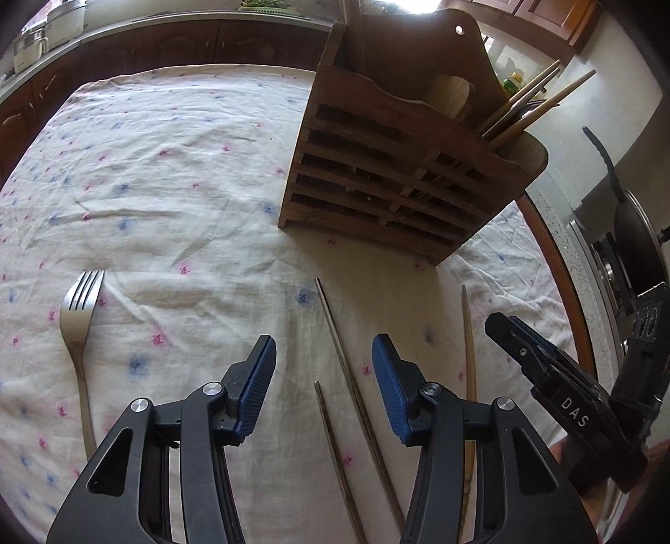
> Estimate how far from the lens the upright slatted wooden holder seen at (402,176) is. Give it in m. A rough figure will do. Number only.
0.14
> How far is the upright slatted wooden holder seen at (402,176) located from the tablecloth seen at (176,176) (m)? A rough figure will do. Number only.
0.17
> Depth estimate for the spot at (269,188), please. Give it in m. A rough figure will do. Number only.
0.20
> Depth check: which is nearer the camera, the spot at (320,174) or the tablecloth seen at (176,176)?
spot at (320,174)
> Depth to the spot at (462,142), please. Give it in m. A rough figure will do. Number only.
0.11
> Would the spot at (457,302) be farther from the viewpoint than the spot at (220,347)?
yes
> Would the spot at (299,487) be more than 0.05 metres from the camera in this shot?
yes
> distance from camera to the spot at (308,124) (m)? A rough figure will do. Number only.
0.11
